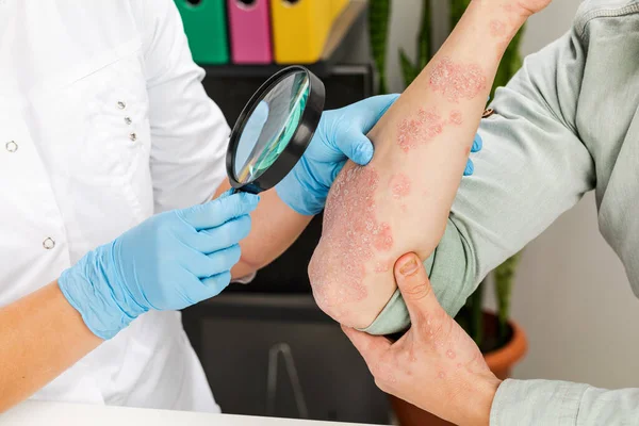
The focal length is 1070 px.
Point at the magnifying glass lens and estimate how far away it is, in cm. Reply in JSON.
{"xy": [271, 127], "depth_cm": 80.3}
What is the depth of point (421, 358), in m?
0.819
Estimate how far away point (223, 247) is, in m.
0.838
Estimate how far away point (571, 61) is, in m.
0.865
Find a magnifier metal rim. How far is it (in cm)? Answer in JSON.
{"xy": [295, 140], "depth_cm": 74.6}
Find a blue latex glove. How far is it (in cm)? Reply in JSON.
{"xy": [336, 152], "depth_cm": 86.9}
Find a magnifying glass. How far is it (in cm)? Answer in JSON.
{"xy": [275, 130], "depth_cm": 79.4}
